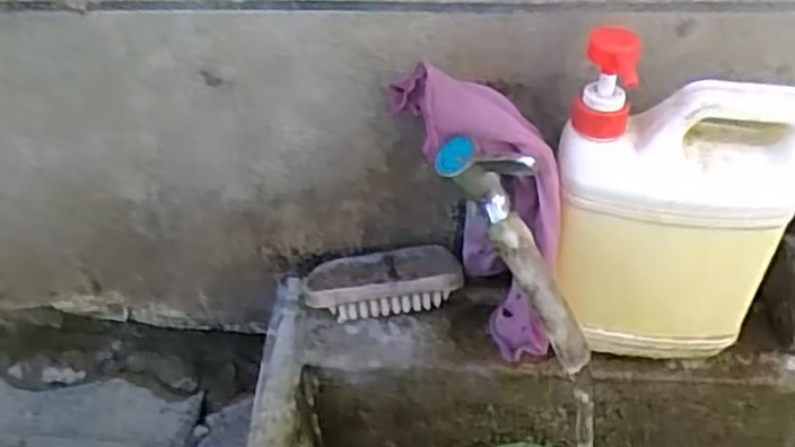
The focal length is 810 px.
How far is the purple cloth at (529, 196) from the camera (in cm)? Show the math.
Edge pixels: (420, 62), (546, 353)
Physical span ≈ 21.6 cm
Span in pixels = sqrt((546 - 420)^2 + (353 - 62)^2) = 317 px
Distance = focal length * physical span / span in pixels = 810 * 21.6 / 317 = 55.2 cm
